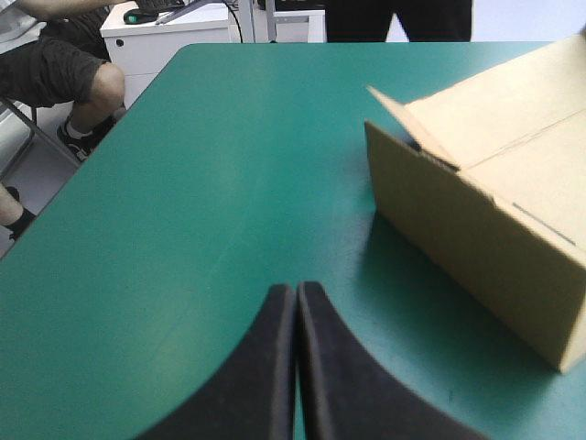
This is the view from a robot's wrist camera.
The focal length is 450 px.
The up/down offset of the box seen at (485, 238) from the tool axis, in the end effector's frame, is 52mm down.
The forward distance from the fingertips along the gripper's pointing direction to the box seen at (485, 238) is 153mm.
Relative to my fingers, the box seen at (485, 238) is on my right.
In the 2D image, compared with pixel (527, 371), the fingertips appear higher.
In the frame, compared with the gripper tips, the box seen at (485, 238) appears higher.
